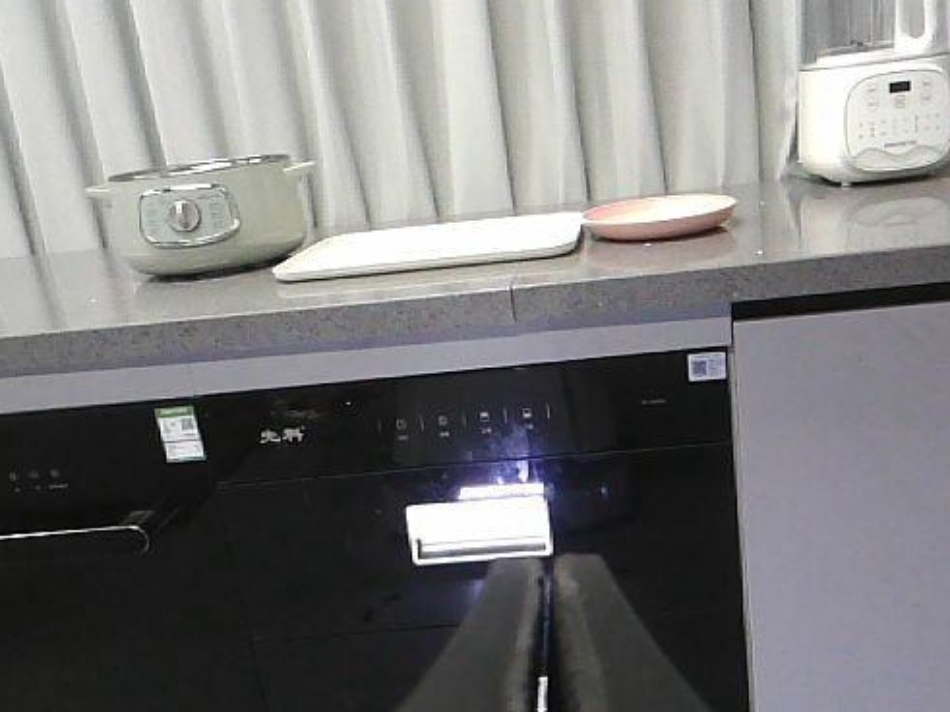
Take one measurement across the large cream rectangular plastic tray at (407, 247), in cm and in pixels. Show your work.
Real size ≈ 38.0 cm
Opposite edges: (288, 259), (578, 231)
Size in the image = sqrt((578 - 288)^2 + (259 - 231)^2) = 291 px
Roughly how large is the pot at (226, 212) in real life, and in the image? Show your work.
Real size ≈ 24.7 cm
Opposite edges: (109, 230), (301, 202)
Size in the image = sqrt((301 - 109)^2 + (230 - 202)^2) = 194 px
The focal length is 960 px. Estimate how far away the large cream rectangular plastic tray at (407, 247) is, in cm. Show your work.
Distance = focal length * real size / size in the image = 960 * 38.0 / 291 = 125.4 cm
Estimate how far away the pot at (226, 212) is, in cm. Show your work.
Distance = focal length * real size / size in the image = 960 * 24.7 / 194 = 122.2 cm
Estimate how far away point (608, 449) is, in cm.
107.0
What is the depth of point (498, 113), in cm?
156.3
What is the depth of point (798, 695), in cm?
115.6
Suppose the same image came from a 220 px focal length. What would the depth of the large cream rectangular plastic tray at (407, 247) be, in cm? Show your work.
Distance = focal length * real size / size in the image = 220 * 38.0 / 291 = 28.7 cm
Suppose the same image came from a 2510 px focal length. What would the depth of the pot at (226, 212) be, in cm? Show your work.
Distance = focal length * real size / size in the image = 2510 * 24.7 / 194 = 319.6 cm
